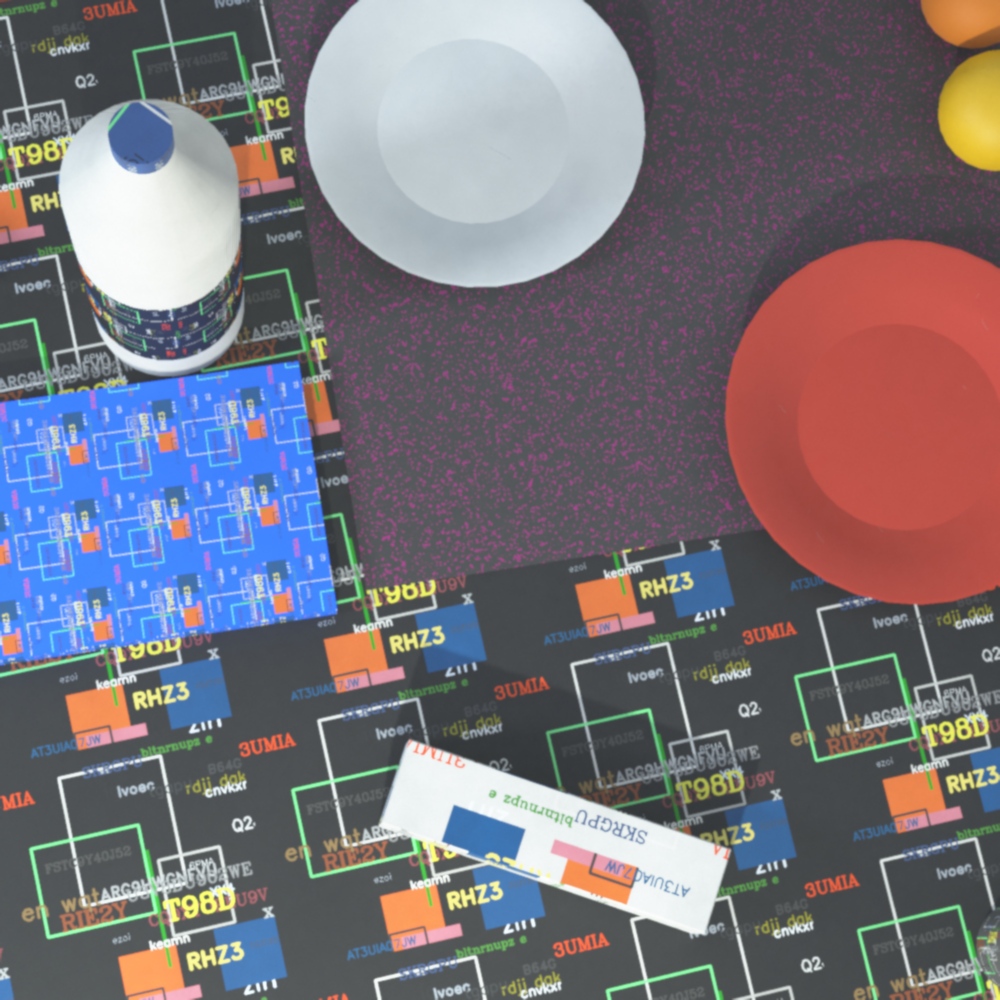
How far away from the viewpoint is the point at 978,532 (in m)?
1.436

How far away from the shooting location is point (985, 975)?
140.1cm

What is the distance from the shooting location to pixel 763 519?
1.411 meters

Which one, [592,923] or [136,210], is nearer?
[136,210]

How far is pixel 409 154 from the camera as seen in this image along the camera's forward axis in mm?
1450

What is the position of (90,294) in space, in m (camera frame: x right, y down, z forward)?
(-0.223, -0.112, 1.317)

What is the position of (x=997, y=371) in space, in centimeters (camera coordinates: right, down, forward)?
(29.9, -7.7, 145.8)

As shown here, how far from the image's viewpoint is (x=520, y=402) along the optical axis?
1.434 m

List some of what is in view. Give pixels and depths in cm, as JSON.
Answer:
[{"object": "plate", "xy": [877, 420], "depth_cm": 144.8}]

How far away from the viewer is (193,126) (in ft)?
3.875

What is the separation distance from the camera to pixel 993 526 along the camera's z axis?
4.713ft

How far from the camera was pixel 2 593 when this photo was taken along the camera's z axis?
1373 mm

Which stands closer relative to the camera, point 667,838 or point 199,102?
point 667,838

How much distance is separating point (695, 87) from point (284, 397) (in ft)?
1.047

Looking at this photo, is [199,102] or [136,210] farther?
[199,102]

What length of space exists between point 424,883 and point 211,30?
1.718 ft

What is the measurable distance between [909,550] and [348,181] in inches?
15.63

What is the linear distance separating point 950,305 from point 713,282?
143 millimetres
